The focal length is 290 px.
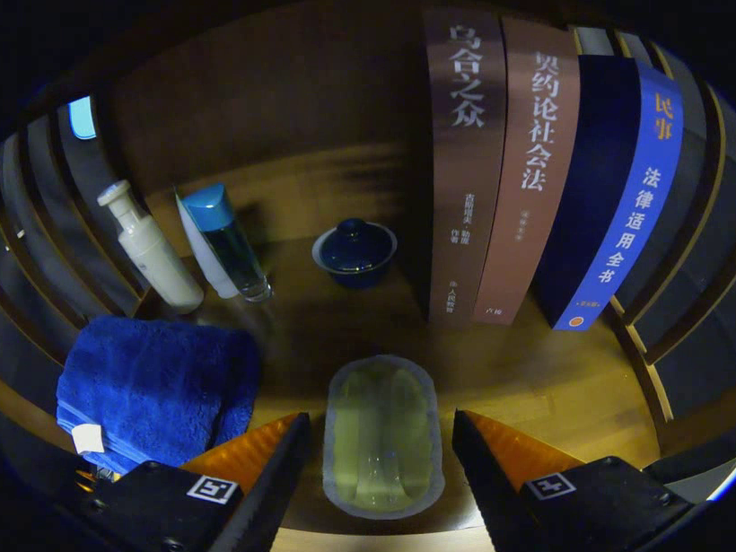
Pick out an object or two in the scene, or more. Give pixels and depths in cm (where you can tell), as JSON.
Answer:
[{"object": "white pump bottle", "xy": [150, 249], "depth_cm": 22.3}, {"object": "oblong translucent yellow-green plastic packet", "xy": [383, 435]}, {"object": "wooden countertop", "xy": [565, 382], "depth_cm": 17.6}, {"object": "dark blue lidded ceramic cup", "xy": [354, 252], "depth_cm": 24.8}, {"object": "blue cap", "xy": [210, 206], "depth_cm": 19.7}, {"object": "folded blue terry towel", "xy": [157, 388], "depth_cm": 14.7}]

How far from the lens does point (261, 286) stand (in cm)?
27.8

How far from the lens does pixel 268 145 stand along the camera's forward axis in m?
0.262

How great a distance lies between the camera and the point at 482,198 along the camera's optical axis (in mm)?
146

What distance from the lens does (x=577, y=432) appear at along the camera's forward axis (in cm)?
14.2

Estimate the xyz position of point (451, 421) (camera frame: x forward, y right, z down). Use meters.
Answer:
(0.172, 0.057, 0.113)

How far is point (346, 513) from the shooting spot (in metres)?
0.126

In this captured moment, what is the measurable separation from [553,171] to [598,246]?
2.68 inches

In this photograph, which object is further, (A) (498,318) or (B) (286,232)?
(B) (286,232)

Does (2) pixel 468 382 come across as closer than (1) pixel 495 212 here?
No

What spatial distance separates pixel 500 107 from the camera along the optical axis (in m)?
0.106

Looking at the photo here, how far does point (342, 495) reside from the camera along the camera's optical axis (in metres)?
0.121

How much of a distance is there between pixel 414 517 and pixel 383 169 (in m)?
0.341

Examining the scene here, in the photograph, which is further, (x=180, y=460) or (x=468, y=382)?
(x=468, y=382)

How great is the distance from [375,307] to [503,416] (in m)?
0.151

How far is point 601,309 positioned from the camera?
0.607ft

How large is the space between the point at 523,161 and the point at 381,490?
216 mm

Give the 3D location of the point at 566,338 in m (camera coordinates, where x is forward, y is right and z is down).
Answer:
(0.206, 0.171, 0.058)
